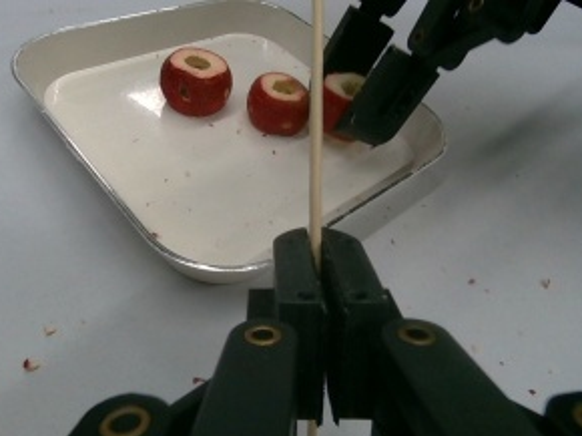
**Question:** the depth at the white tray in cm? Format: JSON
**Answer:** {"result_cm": 17.5}

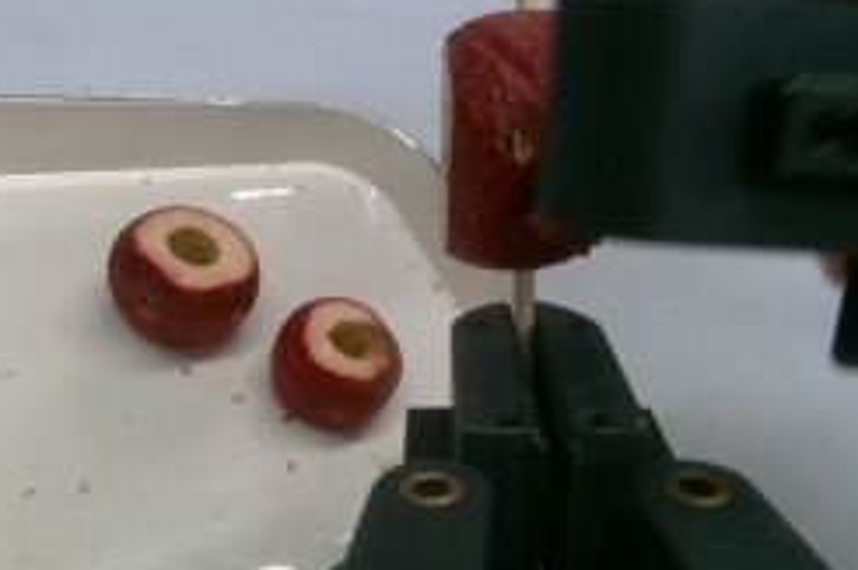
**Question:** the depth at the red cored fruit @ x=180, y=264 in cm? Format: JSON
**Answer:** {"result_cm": 15.8}

